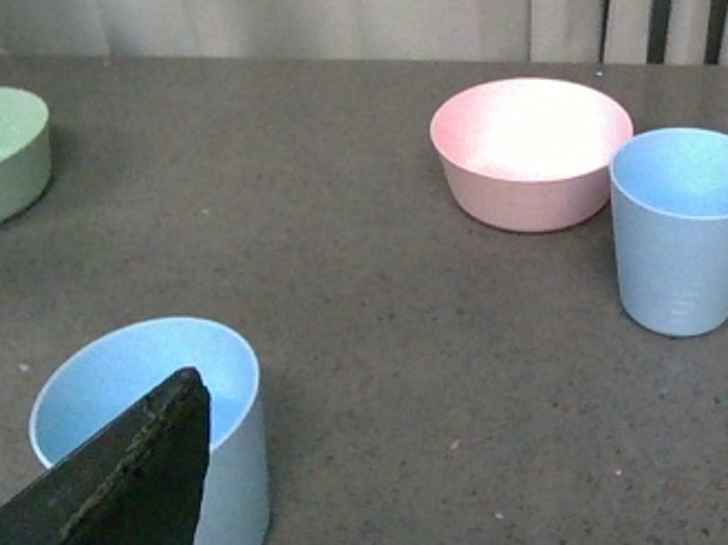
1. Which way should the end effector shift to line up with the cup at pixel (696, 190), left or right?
Right
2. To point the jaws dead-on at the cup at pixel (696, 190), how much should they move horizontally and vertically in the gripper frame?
9.4 cm to the right, 15.7 cm down
